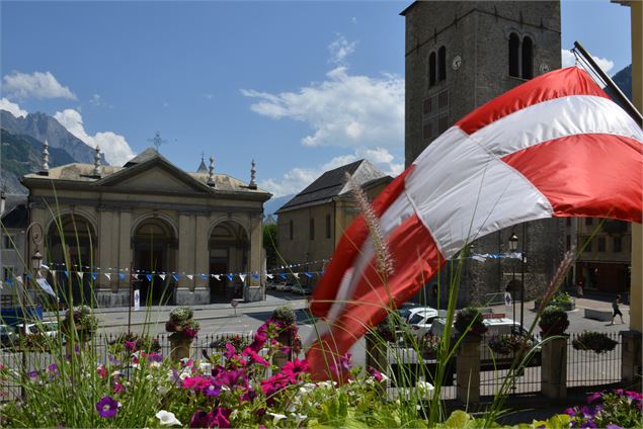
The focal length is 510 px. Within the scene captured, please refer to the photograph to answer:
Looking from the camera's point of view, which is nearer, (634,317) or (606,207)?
(606,207)

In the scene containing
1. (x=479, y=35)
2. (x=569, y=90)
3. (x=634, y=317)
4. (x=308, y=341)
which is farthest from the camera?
(x=479, y=35)

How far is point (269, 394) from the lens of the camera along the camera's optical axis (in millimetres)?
3203

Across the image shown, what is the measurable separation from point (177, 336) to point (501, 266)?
34.4 m

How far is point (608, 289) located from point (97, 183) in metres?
49.3

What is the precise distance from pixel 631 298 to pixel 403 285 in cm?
1210

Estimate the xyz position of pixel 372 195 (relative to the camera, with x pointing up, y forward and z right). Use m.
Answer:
(1.78, 48.75, 4.82)

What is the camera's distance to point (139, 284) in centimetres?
4547

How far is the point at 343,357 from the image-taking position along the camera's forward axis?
386cm

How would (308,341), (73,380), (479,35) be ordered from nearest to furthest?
(73,380), (308,341), (479,35)

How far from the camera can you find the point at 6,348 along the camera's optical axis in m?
3.77

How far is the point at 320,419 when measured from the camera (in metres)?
3.14

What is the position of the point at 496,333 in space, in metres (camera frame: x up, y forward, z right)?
(-5.44, 23.44, 8.01)

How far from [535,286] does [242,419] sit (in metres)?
44.6

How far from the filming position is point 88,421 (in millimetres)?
2664

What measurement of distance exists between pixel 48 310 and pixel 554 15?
167 feet

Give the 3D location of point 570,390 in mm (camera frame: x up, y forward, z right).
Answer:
(-4725, 13781, 6700)

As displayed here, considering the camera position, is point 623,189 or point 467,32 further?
point 467,32

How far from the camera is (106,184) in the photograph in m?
40.2

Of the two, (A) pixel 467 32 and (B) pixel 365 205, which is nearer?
(B) pixel 365 205

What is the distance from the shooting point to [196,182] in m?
42.9

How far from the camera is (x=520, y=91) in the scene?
7168mm

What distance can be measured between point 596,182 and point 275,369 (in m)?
4.30
